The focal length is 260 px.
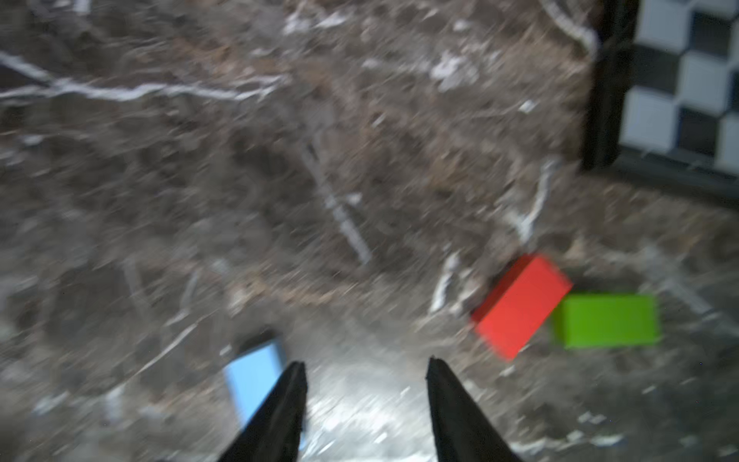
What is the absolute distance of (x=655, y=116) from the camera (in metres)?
0.160

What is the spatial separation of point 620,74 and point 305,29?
8.42 inches

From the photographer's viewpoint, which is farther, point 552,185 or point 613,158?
point 552,185

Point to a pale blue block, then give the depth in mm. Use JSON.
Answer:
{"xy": [252, 384], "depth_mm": 155}

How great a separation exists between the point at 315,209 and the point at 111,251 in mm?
137

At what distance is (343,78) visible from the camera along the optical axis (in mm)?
186

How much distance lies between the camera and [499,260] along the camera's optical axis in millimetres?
179

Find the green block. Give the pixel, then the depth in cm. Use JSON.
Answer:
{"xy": [608, 319], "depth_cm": 16.2}

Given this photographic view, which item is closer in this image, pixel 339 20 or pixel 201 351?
pixel 201 351

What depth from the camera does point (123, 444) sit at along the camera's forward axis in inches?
6.41

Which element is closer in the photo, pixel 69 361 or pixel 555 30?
pixel 69 361

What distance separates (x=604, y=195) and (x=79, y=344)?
369 mm

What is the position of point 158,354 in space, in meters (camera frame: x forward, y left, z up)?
(0.168, 0.133, -0.079)

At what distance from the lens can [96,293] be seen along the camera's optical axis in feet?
0.555

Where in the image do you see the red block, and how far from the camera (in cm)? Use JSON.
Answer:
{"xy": [520, 306], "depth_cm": 15.8}

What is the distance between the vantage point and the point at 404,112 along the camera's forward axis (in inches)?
7.31

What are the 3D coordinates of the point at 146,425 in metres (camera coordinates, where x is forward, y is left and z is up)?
(0.164, 0.138, -0.120)

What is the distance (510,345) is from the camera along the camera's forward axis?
0.516 feet

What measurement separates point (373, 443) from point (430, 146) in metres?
0.190

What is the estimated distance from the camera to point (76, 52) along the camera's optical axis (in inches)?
7.12
